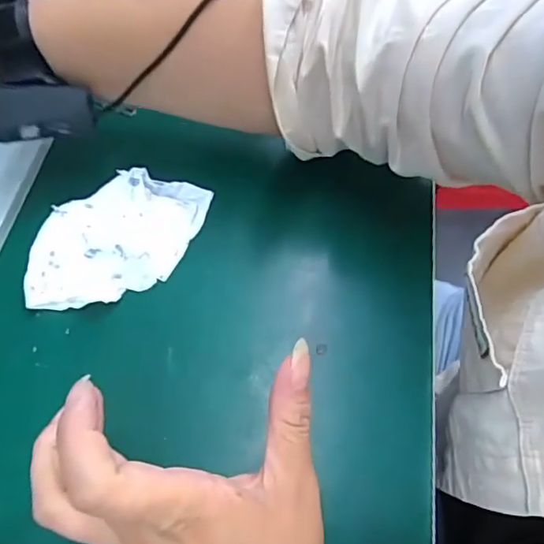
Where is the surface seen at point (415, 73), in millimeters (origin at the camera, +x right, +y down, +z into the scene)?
(73, -101, 274)

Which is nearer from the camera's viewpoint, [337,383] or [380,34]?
[380,34]

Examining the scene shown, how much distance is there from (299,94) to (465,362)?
18.4 centimetres

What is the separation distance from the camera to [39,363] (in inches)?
13.17

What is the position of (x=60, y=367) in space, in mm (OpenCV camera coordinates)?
(-131, 59, 333)

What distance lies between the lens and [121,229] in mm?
360

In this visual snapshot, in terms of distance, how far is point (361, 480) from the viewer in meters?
0.295

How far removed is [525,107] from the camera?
9.51 inches

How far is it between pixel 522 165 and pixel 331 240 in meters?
0.142

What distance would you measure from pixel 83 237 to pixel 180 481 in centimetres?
20.9

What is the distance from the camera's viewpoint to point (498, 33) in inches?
9.68

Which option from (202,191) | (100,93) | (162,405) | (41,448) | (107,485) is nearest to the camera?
(107,485)

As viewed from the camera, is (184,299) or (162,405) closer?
(162,405)

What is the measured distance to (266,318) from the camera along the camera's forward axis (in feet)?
1.145

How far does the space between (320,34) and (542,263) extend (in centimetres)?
17.2

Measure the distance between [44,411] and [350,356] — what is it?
188mm

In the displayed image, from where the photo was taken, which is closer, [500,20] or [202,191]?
[500,20]

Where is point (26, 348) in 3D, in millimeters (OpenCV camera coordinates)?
(-154, 48, 338)

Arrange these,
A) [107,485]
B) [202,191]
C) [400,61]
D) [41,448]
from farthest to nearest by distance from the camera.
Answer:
[202,191], [400,61], [41,448], [107,485]

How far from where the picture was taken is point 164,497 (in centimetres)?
19.6

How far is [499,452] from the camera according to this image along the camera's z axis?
0.253 m

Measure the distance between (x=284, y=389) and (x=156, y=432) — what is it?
0.401 ft

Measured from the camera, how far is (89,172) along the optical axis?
0.379m
